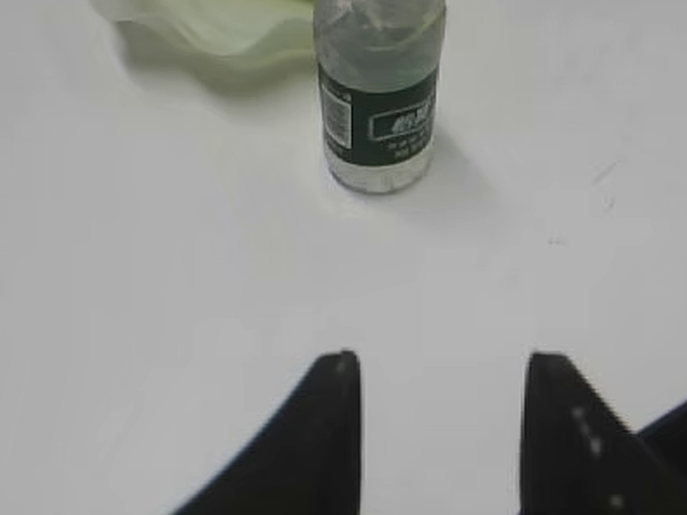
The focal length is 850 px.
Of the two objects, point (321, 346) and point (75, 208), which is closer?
point (321, 346)

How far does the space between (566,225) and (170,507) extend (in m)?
0.22

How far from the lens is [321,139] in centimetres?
46.3

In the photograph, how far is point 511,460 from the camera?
0.36 m

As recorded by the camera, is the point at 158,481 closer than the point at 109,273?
Yes

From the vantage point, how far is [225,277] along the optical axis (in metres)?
0.41

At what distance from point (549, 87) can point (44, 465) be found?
32.1 centimetres

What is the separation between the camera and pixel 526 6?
0.52 metres

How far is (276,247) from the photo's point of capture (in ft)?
1.39

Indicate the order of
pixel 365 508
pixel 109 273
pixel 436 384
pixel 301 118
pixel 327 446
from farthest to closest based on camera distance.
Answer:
pixel 301 118
pixel 109 273
pixel 436 384
pixel 365 508
pixel 327 446

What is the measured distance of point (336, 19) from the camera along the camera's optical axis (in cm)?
35.7

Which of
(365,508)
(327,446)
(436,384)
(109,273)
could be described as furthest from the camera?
(109,273)

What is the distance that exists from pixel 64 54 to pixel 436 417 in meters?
0.31

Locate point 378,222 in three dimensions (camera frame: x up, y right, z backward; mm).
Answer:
(18, 17, -429)

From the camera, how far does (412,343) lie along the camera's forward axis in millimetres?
389

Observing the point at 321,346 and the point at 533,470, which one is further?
the point at 321,346

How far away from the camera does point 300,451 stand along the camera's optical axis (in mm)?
92

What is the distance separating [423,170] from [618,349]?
13.3 cm

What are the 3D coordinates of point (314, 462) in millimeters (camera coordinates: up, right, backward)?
(-21, -3, -90)

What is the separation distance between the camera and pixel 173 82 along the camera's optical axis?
19.40 inches

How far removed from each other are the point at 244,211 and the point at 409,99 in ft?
0.35

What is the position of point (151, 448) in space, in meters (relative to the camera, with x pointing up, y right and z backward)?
(-0.078, -0.078, -0.368)

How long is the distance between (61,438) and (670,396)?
0.847ft
